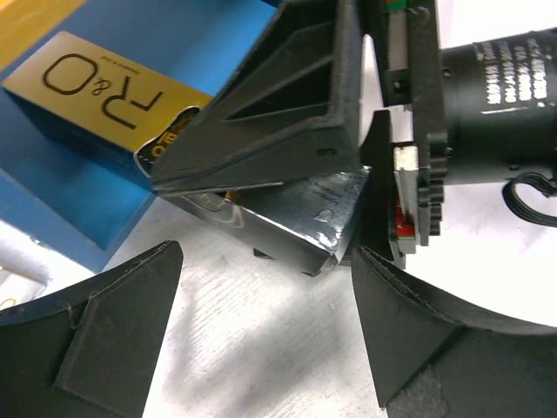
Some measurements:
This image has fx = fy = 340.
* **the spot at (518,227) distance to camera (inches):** 9.8
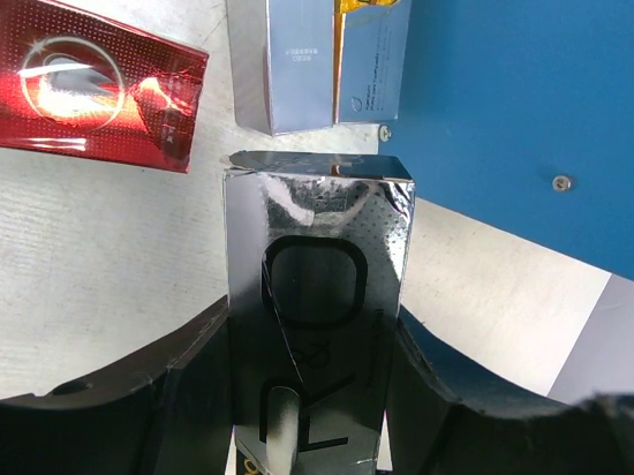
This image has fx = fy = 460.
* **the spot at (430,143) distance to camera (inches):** 11.0
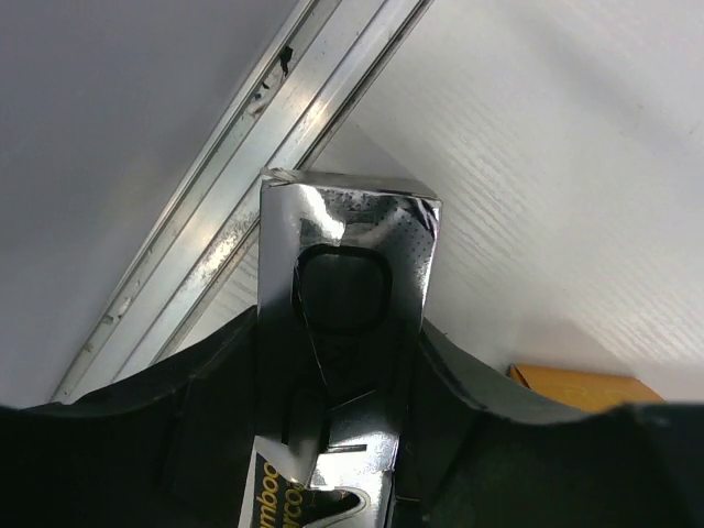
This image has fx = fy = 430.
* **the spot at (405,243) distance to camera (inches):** 4.3
